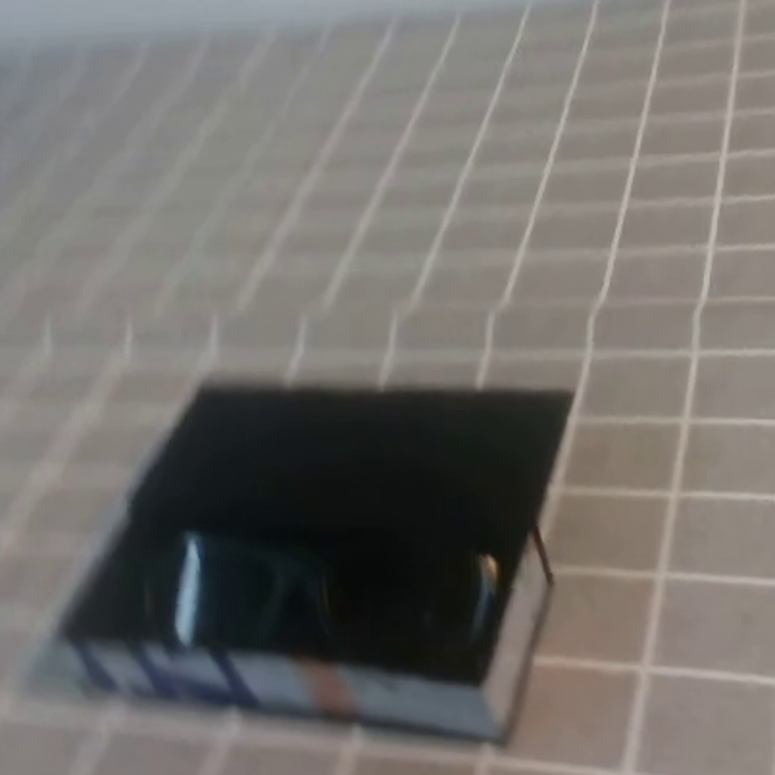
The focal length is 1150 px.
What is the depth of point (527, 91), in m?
0.689
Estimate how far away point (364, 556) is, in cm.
41.1
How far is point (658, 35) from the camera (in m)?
0.710
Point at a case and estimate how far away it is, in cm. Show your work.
Location: (366, 458)
Endpoints: (118, 517), (552, 570)
Size in the image = √((552 − 118)² + (570 − 517)²) = 437 px
Real size ≈ 17.0 cm
Depth = focal length × real size / size in the image = 1150 × 17.0 / 437 = 44.7 cm
